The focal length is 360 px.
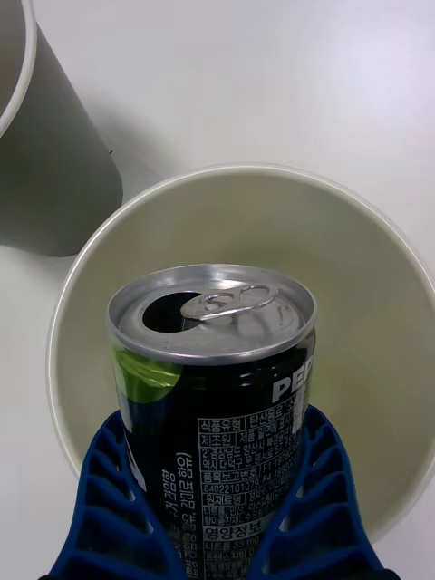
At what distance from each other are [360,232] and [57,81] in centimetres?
22.3

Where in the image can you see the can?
[214, 390]

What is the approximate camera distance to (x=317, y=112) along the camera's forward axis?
1.392 feet

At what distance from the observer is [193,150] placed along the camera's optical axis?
1.436 ft

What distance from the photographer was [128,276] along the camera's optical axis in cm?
23.7

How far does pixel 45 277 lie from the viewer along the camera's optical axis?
0.436 meters

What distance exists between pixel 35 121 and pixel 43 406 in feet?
1.050

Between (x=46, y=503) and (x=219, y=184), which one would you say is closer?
(x=219, y=184)

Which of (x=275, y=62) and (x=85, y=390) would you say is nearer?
(x=85, y=390)

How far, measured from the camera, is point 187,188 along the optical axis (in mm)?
199

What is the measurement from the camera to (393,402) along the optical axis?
0.673 ft

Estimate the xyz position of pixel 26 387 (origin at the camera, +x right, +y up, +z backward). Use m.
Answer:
(-0.222, -0.113, -0.419)

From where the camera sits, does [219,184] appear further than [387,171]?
No

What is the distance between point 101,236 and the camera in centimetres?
19.7

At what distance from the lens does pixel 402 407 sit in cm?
19.6

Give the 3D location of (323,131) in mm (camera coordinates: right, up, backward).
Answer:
(131, 191, -420)

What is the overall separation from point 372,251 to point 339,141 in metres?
0.275

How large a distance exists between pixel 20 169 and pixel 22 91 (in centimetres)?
5.9
